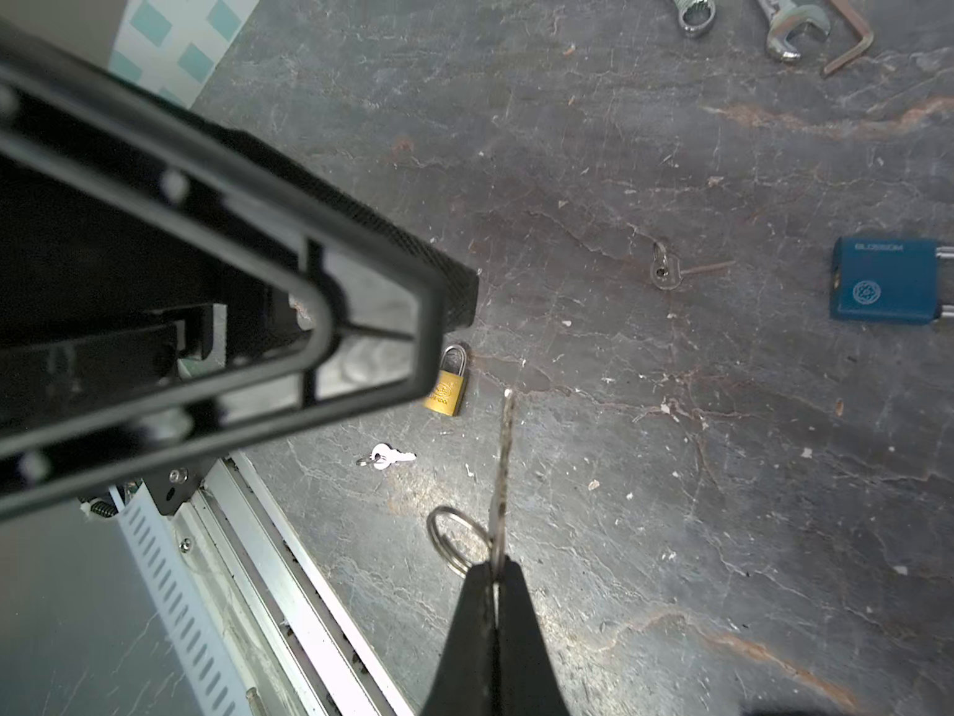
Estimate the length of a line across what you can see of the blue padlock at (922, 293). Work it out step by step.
Actual span ≈ 3.7 cm
Edge pixels: (921, 324), (924, 239)
Span in pixels = √((924 − 921)² + (324 − 239)²) = 85 px
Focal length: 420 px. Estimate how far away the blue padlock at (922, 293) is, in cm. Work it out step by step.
Distance = focal length × actual span ÷ span in pixels = 420 × 3.7 ÷ 85 = 18.3 cm
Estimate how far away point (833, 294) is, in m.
0.202
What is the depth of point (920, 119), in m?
0.209
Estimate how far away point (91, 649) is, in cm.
33.8
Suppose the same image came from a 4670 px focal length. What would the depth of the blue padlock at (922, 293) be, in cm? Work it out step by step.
Distance = focal length × actual span ÷ span in pixels = 4670 × 3.7 ÷ 85 = 203.3 cm
